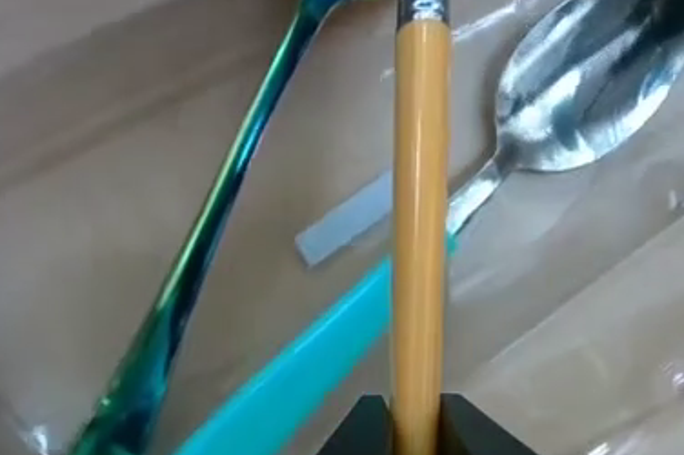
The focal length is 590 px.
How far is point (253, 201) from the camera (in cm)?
15.3
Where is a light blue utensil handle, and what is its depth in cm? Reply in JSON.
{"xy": [233, 446], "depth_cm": 15.2}
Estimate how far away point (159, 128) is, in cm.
14.6
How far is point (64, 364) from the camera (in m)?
0.152
